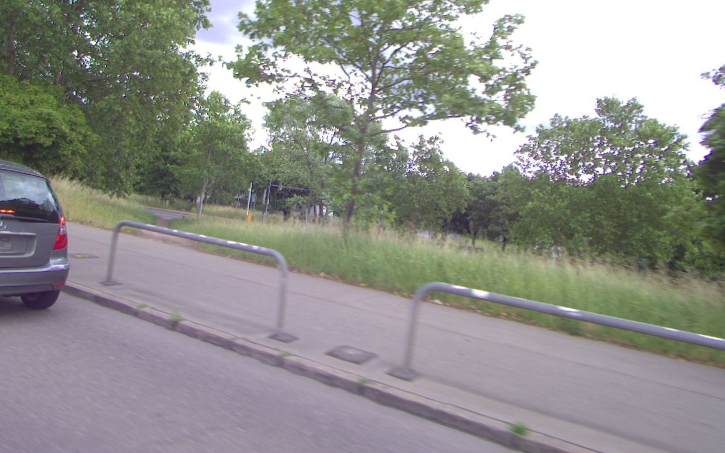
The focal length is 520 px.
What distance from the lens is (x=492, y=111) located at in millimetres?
11138

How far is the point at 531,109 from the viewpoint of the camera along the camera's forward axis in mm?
13052

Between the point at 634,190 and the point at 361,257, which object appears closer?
the point at 361,257

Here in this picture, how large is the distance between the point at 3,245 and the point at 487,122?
11243 millimetres

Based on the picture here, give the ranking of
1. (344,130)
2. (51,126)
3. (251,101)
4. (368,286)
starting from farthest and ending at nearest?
(51,126) > (344,130) > (251,101) > (368,286)

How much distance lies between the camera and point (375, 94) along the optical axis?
510 inches

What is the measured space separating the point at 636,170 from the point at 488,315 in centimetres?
3372

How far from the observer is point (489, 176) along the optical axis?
233ft

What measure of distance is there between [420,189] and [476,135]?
41.4m

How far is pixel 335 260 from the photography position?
33.7ft

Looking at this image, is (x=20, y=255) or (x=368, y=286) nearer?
(x=20, y=255)

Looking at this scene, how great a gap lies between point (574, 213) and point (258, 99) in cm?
3366

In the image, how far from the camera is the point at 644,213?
117ft

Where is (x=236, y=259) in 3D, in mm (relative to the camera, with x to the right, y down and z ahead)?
(-2675, 664, 10748)

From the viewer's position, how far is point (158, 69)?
60.2 feet

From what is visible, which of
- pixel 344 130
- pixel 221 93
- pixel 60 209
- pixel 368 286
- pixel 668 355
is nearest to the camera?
pixel 60 209

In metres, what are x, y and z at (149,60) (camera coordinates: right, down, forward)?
(-7.76, -5.79, 18.05)

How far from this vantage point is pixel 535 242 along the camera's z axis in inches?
1533

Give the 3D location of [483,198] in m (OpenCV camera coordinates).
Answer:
(16.56, -3.79, 72.42)

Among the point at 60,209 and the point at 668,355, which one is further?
the point at 668,355

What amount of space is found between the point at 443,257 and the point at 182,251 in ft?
17.7

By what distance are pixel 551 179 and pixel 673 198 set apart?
8187 mm

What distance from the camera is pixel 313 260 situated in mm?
10614
